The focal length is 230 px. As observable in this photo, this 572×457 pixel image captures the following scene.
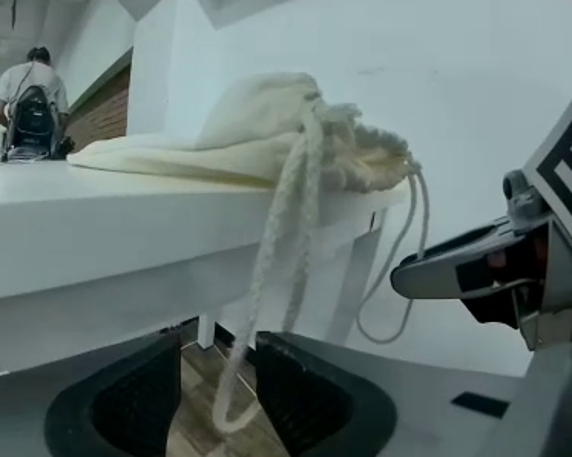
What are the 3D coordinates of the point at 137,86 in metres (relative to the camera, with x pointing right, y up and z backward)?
(-0.639, 0.663, -0.802)

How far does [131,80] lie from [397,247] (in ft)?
4.21

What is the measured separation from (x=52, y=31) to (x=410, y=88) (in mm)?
5170

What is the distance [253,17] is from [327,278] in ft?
3.09

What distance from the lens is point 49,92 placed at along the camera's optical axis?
82.7 cm

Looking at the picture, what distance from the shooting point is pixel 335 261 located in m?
0.65

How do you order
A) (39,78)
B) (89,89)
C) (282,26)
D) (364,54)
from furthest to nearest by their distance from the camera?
(89,89) → (39,78) → (282,26) → (364,54)

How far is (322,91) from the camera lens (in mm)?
629

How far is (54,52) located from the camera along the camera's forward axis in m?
2.36

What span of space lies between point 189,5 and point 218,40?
18.6 cm

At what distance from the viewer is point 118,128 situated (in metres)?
1.37

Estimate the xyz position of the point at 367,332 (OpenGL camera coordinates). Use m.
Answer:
(0.233, -0.282, -0.632)

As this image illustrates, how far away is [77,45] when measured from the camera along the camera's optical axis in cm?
159.0

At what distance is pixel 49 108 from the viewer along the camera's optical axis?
818 millimetres

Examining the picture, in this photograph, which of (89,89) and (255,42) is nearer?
(255,42)

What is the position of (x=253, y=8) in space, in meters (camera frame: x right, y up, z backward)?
(-0.063, 0.825, -0.672)

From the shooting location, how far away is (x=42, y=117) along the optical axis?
0.80 m

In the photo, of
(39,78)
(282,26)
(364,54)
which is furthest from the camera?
(39,78)

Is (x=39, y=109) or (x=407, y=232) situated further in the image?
(x=39, y=109)

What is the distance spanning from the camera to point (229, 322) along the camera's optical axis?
0.94 metres

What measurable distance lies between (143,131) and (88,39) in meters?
2.11

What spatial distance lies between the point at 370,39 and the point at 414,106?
224mm
